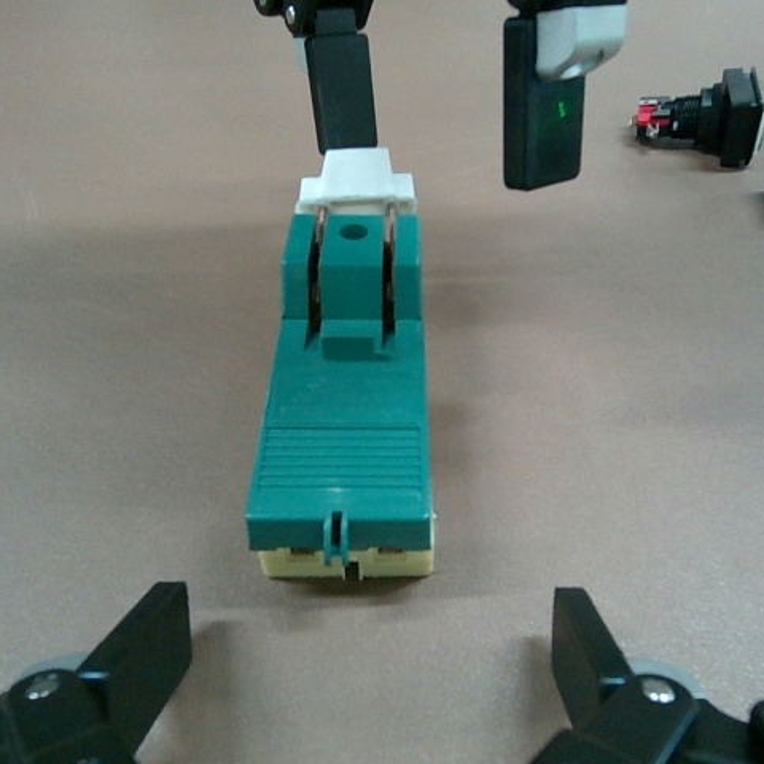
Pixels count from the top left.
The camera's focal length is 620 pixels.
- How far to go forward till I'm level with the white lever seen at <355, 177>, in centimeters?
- 5.5 centimeters
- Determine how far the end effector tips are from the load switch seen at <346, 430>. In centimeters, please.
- 5.2 centimeters
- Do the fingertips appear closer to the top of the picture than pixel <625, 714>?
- yes
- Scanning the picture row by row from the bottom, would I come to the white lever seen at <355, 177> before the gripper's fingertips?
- no
